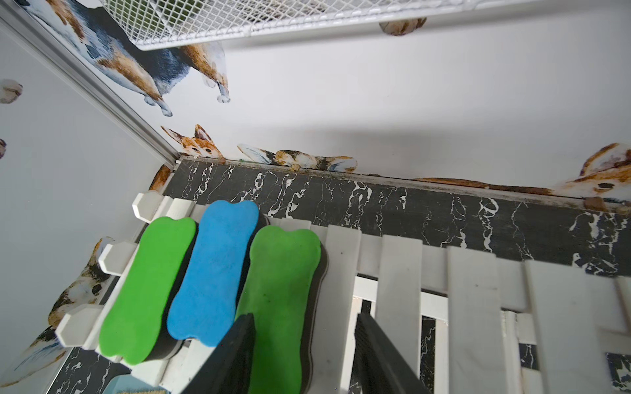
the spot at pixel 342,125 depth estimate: 0.396 meters.
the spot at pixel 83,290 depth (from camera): 0.530 meters.
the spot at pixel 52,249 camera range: 0.467 meters.
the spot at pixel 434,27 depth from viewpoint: 0.236 meters.
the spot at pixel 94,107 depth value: 0.497 meters.
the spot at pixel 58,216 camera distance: 0.469 meters.
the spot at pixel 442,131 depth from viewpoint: 0.345 meters.
